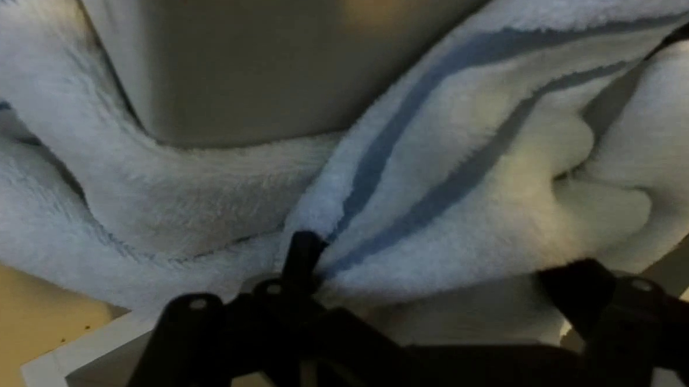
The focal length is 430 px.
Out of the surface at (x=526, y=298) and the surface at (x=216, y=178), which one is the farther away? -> the surface at (x=526, y=298)
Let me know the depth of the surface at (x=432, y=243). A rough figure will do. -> 0.11 m
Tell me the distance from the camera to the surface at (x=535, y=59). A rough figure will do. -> 0.10 m
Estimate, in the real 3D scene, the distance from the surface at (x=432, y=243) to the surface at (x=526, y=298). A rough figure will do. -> 0.05 m
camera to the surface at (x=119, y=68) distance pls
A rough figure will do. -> 0.09 m
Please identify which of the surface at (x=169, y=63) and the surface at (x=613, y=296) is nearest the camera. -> the surface at (x=169, y=63)
